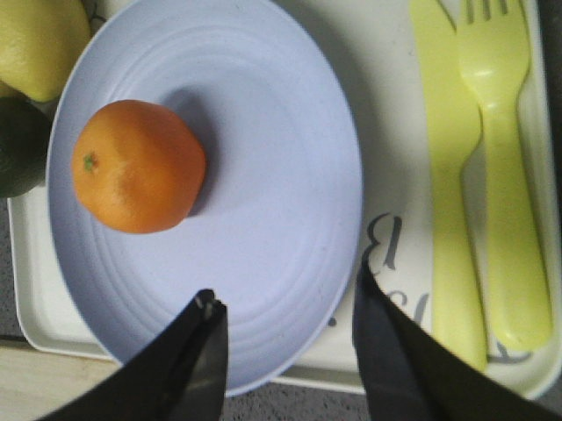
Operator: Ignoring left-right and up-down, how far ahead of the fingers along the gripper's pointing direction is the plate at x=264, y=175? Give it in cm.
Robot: 13.3cm
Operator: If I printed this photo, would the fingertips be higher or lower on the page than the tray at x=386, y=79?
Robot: lower
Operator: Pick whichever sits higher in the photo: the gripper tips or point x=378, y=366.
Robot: the gripper tips
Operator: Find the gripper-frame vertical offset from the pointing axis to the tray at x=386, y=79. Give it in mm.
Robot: up by 52mm
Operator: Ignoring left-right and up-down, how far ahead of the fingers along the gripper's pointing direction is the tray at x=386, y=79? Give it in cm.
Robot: 11.6cm
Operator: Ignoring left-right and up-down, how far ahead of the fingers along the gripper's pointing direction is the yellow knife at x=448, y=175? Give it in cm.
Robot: 8.5cm
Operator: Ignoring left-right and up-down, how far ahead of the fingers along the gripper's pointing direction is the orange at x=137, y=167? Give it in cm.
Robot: 10.2cm
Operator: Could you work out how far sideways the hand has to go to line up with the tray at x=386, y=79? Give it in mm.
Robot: right by 48mm
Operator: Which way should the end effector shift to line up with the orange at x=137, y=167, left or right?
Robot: left
